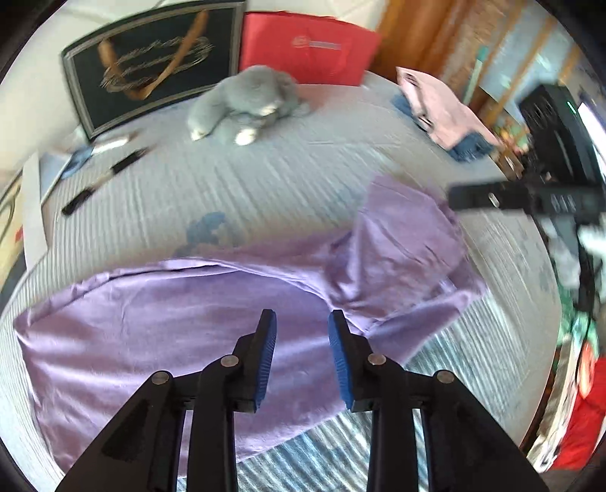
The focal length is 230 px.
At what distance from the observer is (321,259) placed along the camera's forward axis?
184 mm

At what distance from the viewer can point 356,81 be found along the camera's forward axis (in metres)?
0.398

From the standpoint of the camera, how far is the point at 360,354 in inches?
3.31

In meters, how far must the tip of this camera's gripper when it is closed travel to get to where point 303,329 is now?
0.051

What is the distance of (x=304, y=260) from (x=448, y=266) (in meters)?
0.130

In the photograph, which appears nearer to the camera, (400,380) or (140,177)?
(400,380)

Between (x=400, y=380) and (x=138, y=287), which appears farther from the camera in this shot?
(x=138, y=287)

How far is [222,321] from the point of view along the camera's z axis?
166 millimetres

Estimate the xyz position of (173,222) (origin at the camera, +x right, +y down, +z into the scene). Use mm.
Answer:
(-121, -34, 198)

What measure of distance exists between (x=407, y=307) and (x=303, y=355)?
0.299 feet

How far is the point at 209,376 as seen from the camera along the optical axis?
0.220 ft

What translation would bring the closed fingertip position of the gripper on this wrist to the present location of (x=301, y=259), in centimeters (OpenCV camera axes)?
(0.1, -3.4, 5.6)

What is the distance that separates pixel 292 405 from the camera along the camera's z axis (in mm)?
146

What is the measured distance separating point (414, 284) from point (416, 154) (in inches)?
10.40

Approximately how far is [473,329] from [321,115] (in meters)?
0.368

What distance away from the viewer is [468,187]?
0.457 feet

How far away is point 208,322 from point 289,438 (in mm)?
106

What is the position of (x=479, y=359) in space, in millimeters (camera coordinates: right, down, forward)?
(211, 119, 196)

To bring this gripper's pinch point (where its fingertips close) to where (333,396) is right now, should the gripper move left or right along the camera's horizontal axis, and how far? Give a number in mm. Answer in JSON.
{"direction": "right", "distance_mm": 25}

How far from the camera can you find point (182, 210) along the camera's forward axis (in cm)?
20.5

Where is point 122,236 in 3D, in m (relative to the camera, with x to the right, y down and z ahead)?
(-0.174, -0.021, 0.180)

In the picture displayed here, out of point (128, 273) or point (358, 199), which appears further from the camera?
point (358, 199)

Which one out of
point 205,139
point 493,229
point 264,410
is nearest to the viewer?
point 264,410

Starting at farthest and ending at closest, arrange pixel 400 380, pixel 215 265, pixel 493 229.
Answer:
pixel 493 229 > pixel 215 265 > pixel 400 380

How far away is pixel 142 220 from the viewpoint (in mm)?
192

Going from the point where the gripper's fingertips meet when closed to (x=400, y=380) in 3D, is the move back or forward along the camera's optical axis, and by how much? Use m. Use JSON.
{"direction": "back", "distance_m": 0.066}

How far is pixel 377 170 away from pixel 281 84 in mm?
176
